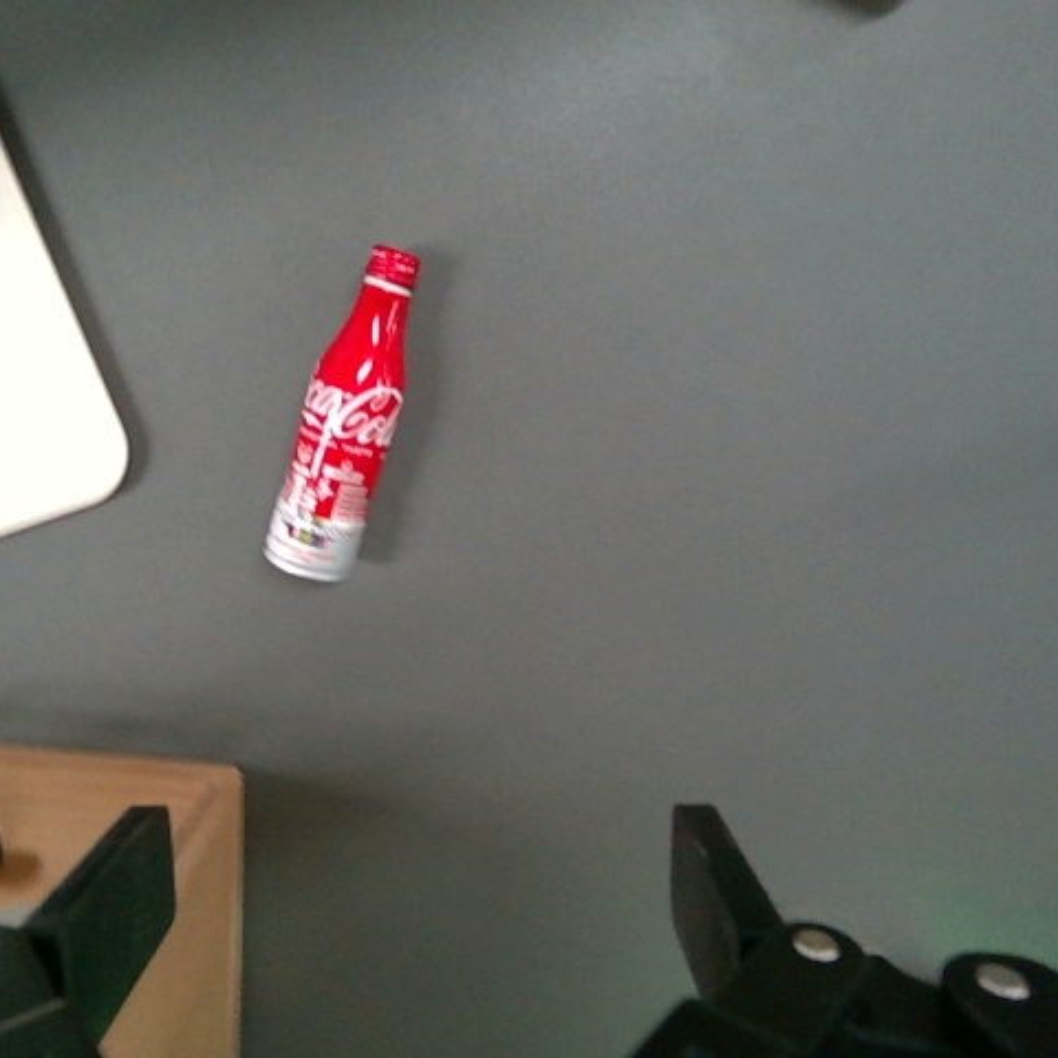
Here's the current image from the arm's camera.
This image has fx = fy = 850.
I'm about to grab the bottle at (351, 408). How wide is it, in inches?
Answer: ~2.0 inches.
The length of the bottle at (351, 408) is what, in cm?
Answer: ~18.5 centimeters.
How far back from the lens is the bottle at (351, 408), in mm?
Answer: ~452 millimeters.
